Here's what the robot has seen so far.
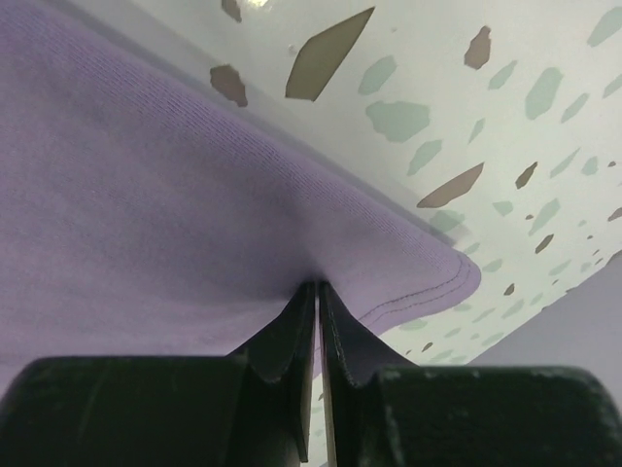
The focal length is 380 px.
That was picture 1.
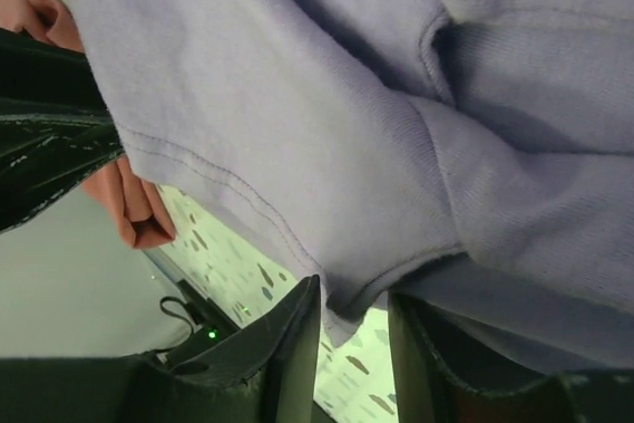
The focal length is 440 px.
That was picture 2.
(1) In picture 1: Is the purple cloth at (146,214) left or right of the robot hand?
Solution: Left
